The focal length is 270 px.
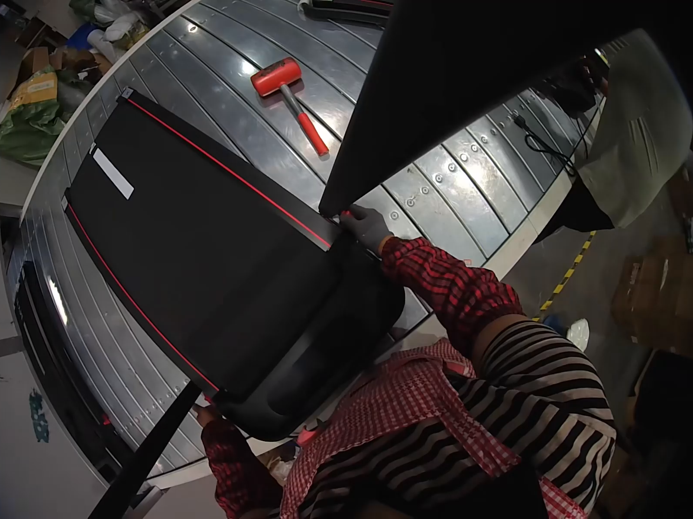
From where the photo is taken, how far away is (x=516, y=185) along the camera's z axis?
0.593m

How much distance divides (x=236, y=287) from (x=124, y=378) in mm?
596

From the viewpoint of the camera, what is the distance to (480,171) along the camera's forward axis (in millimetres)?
589

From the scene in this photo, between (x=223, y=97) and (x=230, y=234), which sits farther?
(x=223, y=97)

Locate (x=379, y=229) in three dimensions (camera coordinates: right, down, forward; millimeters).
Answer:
(63, -57, 500)

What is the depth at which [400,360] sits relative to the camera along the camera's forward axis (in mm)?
476

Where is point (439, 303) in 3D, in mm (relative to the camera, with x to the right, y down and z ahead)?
(144, 66, 390)

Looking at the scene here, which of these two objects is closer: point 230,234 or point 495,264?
point 230,234

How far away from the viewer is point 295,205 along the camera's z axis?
50.7cm

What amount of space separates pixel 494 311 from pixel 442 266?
0.409 feet

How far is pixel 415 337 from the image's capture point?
1.929ft

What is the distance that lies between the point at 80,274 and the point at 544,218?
147.6 cm

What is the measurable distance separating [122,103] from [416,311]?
42.50 inches

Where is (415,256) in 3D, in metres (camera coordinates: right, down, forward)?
(0.113, -0.005, 0.430)

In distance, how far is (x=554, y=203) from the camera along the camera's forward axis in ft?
1.940

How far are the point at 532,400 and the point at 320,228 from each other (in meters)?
0.447

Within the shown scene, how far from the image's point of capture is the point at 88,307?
575 millimetres

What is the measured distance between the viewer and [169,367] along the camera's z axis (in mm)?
584

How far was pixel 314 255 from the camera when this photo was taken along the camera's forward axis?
1.663 feet

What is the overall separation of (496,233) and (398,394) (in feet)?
1.677

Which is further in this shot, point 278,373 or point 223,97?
point 223,97
